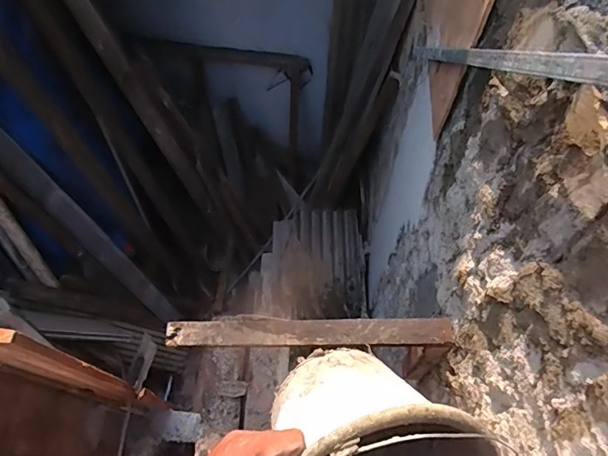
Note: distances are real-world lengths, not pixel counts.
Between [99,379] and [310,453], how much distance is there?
0.667 meters

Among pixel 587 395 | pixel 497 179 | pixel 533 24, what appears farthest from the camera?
pixel 497 179

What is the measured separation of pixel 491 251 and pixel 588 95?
0.342m

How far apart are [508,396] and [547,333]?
0.184 meters

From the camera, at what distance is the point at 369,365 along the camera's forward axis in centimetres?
51.1

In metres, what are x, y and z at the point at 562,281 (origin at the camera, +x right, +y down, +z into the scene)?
(0.355, 0.073, 0.599)

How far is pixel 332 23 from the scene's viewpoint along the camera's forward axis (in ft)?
8.601

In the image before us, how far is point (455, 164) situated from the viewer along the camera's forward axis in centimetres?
112.2

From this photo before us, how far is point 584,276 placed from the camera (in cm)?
56.3

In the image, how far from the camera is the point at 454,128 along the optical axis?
113.6cm

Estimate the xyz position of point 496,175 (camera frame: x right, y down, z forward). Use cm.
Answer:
(38.5, -10.6, 87.3)

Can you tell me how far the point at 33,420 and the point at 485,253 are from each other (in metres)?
1.156

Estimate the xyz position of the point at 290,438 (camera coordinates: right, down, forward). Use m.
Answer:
(-0.012, 0.179, 0.370)

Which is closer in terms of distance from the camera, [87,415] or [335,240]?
[87,415]

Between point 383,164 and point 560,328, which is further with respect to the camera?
point 383,164

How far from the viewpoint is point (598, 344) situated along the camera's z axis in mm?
512

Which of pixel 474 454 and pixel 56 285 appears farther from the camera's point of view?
pixel 56 285

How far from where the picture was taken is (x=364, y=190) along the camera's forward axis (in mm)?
2764

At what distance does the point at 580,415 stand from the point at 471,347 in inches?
16.11

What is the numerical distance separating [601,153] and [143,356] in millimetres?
2523

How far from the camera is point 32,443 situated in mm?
1108

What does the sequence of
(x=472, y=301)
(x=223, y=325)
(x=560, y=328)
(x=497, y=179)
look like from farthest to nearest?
1. (x=223, y=325)
2. (x=472, y=301)
3. (x=497, y=179)
4. (x=560, y=328)

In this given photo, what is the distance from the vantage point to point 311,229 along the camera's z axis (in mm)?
2941
